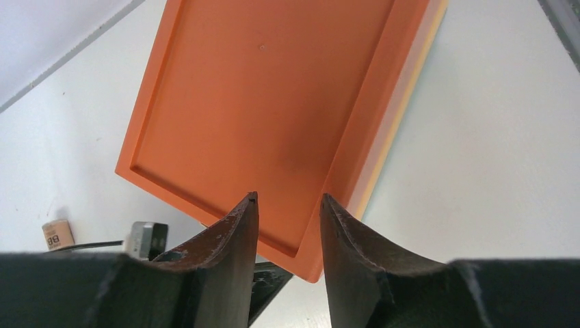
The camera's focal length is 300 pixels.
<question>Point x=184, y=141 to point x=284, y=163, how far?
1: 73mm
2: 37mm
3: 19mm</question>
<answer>1</answer>
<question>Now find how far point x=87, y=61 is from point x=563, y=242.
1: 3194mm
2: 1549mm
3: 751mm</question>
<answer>3</answer>
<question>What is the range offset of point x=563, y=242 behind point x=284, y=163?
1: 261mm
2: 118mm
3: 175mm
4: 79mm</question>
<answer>2</answer>
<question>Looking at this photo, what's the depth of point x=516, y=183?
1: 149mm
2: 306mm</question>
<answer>2</answer>
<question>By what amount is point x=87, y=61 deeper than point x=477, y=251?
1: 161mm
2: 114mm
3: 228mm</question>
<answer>3</answer>
